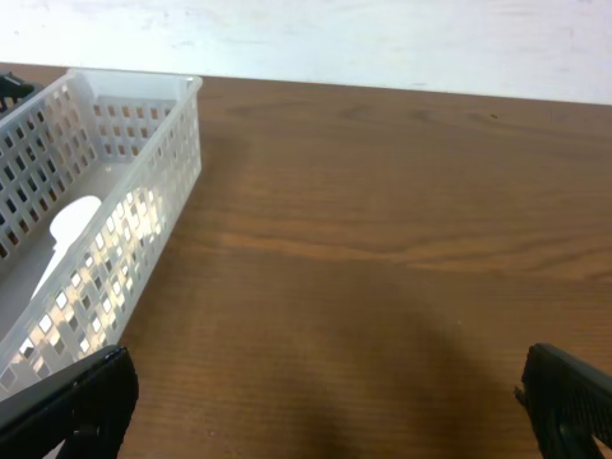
> Is point 242,379 or point 282,310 the nearer one?
Pretty sure it's point 242,379.
> camera to the white basket at 135,166 distance pls
Roughly 0.26 m.
> Could you work out the distance between the white basket at 135,166 and point 259,221?
About 0.12 m, straight-line.
> Please report the distance between the lens and point 407,293.
Roughly 0.30 m from the viewpoint.
> Please compute the straight-line distance between point 242,379 and point 399,125.
They're about 0.36 m apart.
> Which is farther out, point 399,125 or point 259,221?
I'd go with point 399,125.
